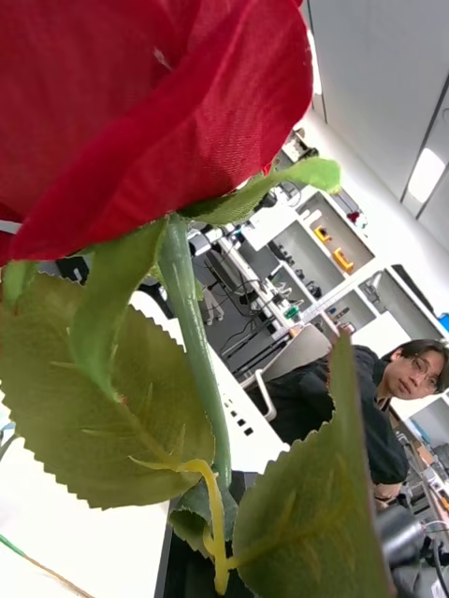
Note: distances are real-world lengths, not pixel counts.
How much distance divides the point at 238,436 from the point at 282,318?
2118mm

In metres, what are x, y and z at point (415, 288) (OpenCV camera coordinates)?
(2.353, -0.134, 4.444)

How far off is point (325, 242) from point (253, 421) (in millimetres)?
4394

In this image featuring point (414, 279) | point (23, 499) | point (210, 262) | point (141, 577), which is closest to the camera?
point (23, 499)

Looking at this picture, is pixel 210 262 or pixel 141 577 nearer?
pixel 141 577

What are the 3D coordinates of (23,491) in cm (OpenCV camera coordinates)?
(-22.1, 21.4, 40.3)

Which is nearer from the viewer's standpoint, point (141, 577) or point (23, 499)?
point (23, 499)

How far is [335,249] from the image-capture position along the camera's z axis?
15.802ft

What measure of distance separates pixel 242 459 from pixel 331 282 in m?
4.291

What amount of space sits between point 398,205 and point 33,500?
5031mm

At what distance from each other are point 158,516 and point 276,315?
233.8cm

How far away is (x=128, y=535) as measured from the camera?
47.3 centimetres

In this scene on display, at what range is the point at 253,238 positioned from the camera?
2.947 m

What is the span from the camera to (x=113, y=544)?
0.448 metres

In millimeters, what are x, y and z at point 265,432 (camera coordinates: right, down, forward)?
(92, 287, 790)

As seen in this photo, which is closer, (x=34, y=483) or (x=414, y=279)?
(x=34, y=483)

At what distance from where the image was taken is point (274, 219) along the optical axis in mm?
2919

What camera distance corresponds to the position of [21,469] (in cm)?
41.6

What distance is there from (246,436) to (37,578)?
1.620 feet

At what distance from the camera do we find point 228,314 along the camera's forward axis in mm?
3675

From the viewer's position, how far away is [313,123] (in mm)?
4965

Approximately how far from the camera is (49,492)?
16.73 inches

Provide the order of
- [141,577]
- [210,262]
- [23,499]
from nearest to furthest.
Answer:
[23,499]
[141,577]
[210,262]
